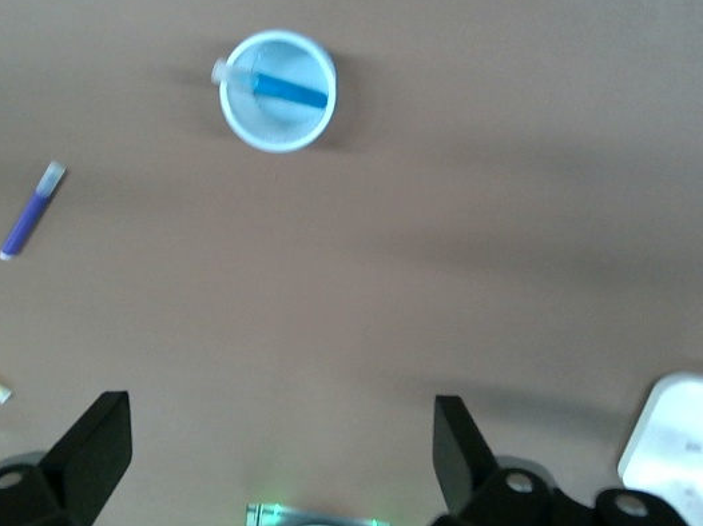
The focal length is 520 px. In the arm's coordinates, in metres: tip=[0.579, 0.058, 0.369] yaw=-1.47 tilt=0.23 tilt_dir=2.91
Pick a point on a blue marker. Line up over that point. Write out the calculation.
Blue marker: at (288, 91)
Spot straight below the gripper: (335, 156)
Offset right in the picture ≈ -0.037 m
Offset up in the picture ≈ 0.069 m
Picture right, in the arm's axes = (cos(yaw), sin(yaw)) = (cos(-1.47), sin(-1.47)) = (0.101, -0.995)
Picture up, in the arm's axes = (-sin(yaw), cos(yaw)) = (0.995, 0.101)
Move = offset right × picture right + offset up × picture up = -0.037 × (0.101, -0.995) + 0.069 × (0.995, 0.101) = (0.065, 0.044) m
Target = tip + move = (0.579, 0.058) + (0.065, 0.044) = (0.644, 0.102) m
Distance to move = √(0.065² + 0.044²) = 0.078 m
Lined up to begin with (within 0.02 m)? 0.078 ≥ 0.02, so no
